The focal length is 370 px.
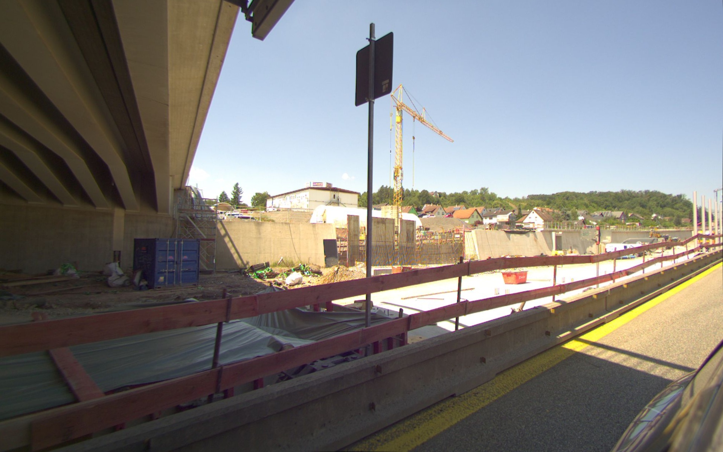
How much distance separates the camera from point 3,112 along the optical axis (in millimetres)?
10347

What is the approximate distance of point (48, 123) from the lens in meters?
13.2

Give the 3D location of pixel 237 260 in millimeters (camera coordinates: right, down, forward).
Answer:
(-9445, 2991, 29669)

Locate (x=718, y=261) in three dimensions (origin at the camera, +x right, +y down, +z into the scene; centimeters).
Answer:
(1381, 144, 1426)

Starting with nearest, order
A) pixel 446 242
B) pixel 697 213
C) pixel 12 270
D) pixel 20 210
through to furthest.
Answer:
pixel 12 270
pixel 20 210
pixel 697 213
pixel 446 242

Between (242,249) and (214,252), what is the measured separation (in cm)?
211

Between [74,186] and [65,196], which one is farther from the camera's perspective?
[74,186]

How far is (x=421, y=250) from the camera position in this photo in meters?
46.3

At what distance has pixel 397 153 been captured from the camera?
6351 centimetres

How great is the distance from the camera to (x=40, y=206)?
74.8 feet

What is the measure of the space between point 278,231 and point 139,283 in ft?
42.2

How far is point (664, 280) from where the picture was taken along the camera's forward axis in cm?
880

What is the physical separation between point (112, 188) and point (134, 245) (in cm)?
640

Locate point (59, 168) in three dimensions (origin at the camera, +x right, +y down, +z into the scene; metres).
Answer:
(-16.55, -2.86, 20.79)

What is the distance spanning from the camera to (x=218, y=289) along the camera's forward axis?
65.0ft

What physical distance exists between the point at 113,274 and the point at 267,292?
346 inches

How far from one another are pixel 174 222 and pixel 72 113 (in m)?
19.2

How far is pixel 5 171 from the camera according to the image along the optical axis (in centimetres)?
1770

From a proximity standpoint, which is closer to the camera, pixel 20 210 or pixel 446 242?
pixel 20 210

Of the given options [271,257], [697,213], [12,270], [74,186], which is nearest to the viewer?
[12,270]

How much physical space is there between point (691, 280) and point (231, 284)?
2107cm

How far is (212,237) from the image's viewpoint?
29347 mm

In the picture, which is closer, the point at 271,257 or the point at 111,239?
the point at 111,239
